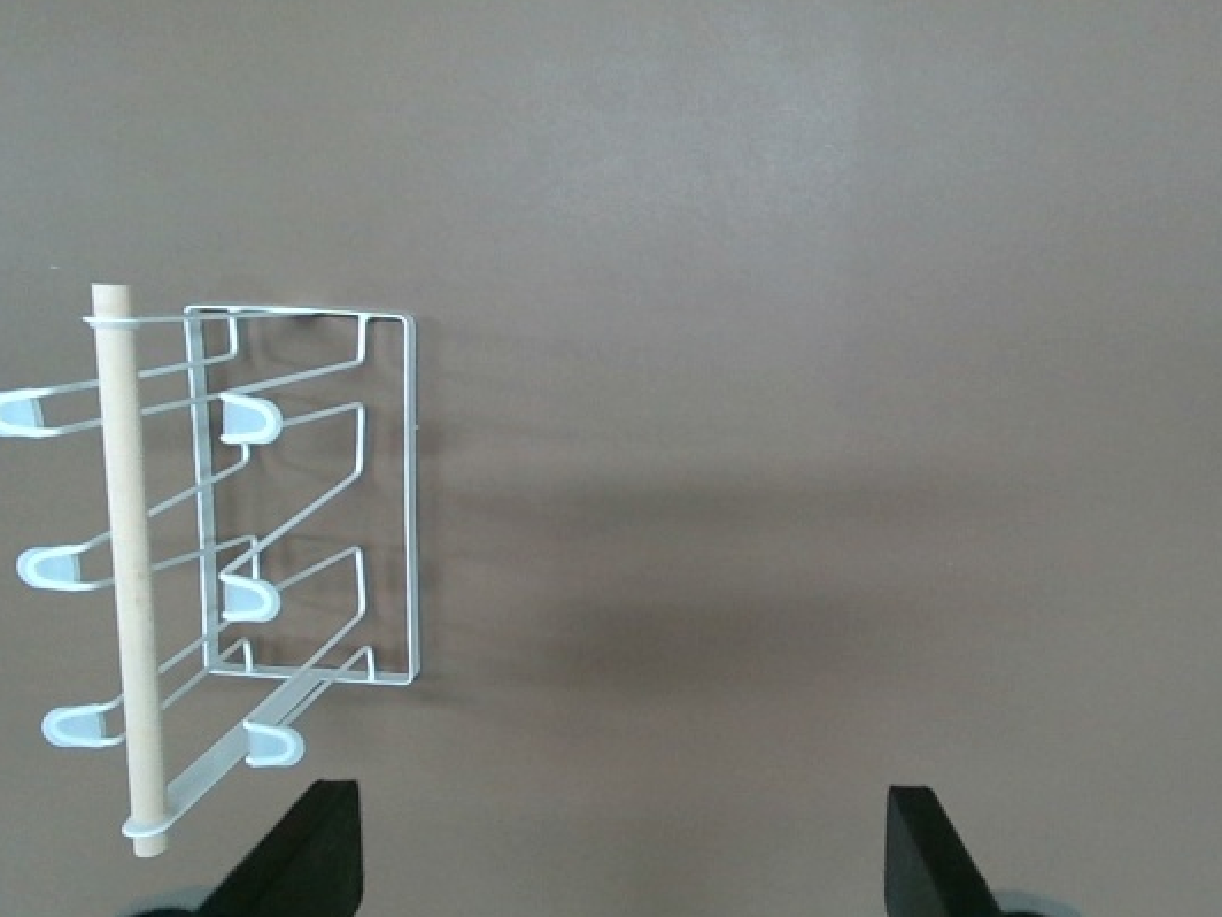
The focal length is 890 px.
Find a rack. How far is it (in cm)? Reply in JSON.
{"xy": [272, 499], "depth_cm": 53.8}
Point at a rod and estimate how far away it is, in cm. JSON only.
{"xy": [109, 297], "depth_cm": 33.2}
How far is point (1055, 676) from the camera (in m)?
0.54
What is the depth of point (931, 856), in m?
0.12
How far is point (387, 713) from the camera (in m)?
0.56
